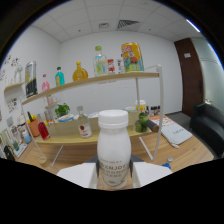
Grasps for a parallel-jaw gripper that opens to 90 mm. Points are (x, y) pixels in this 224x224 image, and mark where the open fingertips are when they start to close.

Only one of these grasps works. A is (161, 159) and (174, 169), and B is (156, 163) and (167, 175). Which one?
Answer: A

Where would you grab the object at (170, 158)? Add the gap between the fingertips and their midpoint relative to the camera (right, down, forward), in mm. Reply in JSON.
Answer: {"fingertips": [[162, 162], [172, 166]], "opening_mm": 42, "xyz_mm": [174, 163, 193]}

